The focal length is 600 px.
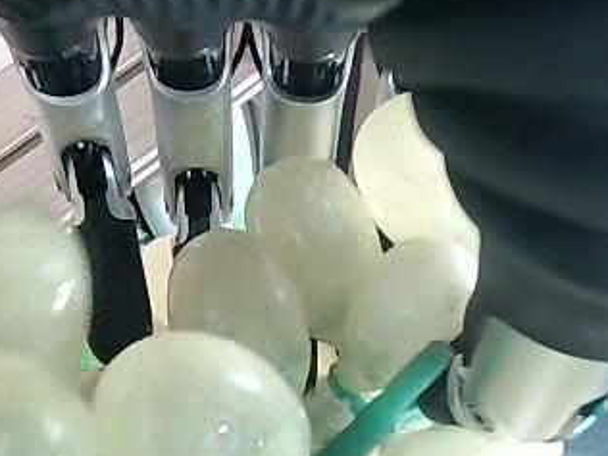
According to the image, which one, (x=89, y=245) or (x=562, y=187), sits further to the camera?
(x=89, y=245)

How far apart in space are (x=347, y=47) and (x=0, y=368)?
9.4 cm

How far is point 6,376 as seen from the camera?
0.07 m

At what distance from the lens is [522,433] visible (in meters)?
0.09

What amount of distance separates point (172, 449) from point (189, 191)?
87 millimetres

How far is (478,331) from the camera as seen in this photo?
3.39 inches

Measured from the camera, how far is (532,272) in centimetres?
7.3

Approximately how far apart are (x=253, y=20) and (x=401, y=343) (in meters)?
0.05

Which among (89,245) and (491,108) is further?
(89,245)

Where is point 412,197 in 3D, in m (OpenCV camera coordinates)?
(0.020, -0.005, 0.117)

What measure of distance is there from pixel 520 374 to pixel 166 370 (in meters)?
0.05

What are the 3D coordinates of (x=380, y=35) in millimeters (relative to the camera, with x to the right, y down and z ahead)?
(7, -19, 66)

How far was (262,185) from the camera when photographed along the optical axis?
12.2 centimetres

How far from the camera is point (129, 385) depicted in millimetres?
78

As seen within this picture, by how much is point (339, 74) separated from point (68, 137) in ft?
0.20

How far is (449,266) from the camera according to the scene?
0.337ft

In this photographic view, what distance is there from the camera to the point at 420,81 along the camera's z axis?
2.59 inches

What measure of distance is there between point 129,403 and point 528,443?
2.45 inches

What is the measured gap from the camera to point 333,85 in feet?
0.45

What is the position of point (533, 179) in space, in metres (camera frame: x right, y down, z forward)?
(0.022, -0.004, 0.064)
